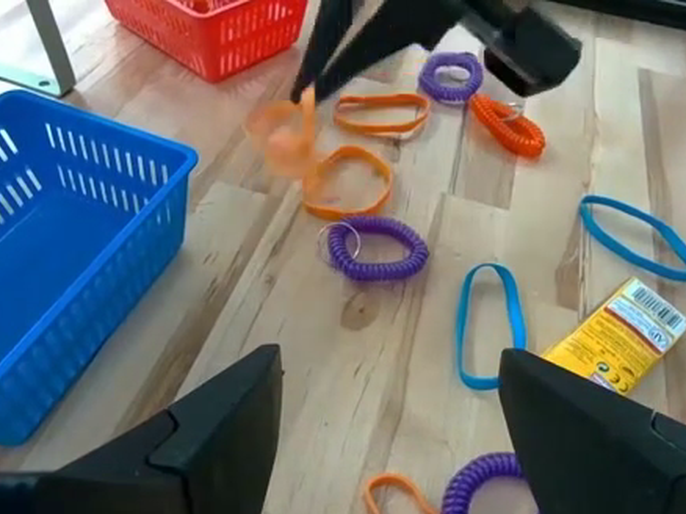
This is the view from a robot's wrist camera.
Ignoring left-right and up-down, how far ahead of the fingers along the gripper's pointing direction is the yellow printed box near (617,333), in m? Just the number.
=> 0.13
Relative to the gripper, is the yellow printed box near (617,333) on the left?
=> no
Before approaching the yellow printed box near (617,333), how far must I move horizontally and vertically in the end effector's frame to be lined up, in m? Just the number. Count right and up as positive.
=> 0.12, -0.05
